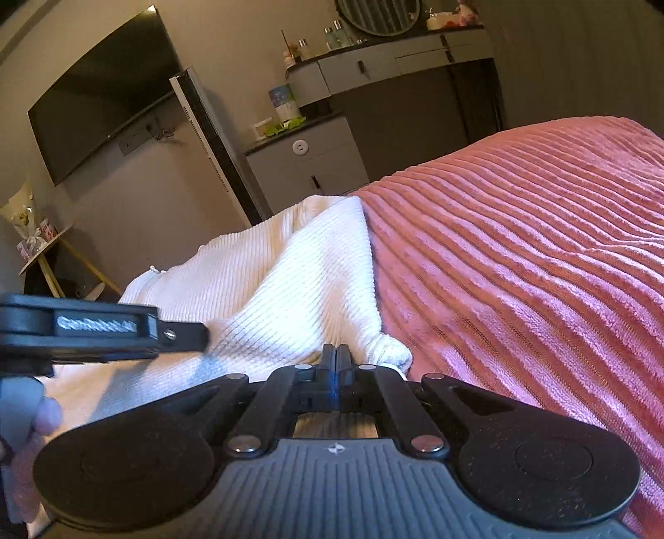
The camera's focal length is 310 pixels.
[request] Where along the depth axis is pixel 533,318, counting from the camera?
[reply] 11 cm
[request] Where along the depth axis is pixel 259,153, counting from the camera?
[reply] 102 cm
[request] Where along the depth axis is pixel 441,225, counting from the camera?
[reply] 20 cm
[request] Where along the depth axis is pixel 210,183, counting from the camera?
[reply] 146 cm
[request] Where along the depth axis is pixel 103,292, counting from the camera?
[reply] 142 cm
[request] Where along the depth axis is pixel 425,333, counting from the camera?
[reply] 14 cm
